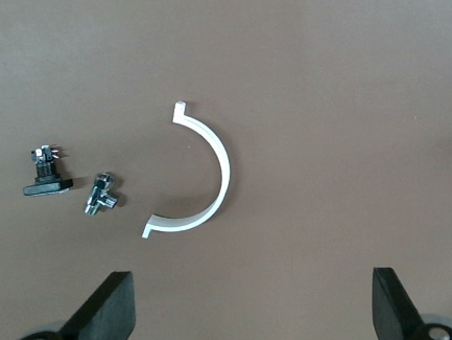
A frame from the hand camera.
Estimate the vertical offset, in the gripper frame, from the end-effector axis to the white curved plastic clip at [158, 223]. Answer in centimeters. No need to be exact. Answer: The up/down move of the end effector in its own frame that lines it up with the white curved plastic clip at [158, 223] is 10 centimeters down.
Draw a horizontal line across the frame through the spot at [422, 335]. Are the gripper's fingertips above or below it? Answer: In the frame, the gripper's fingertips are above the spot at [422, 335].
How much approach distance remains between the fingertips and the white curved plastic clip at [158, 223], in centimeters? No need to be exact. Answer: Along the tool axis, the white curved plastic clip at [158, 223] sits beyond the tool tip by 38 centimeters.
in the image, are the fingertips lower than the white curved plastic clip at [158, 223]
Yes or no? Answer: Yes.
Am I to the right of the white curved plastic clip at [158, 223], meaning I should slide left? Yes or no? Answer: yes
